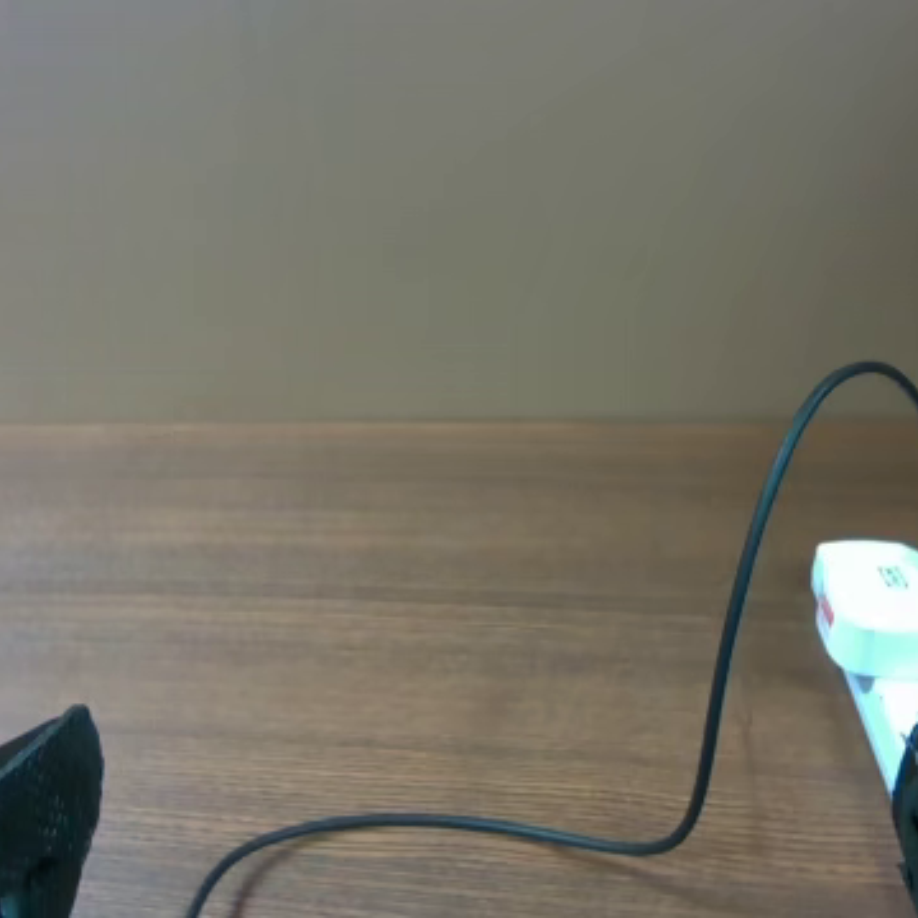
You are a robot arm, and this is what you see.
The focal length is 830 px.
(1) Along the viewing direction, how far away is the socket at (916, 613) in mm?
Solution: 318mm
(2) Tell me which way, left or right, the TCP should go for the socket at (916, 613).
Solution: right
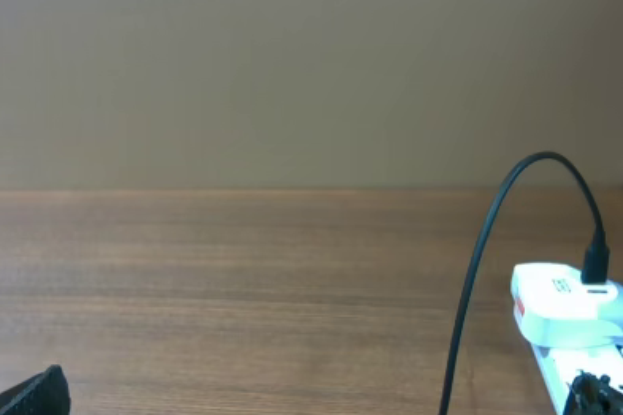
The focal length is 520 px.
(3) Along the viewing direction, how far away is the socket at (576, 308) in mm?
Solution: 318mm
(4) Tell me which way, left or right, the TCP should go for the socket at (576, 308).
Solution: right
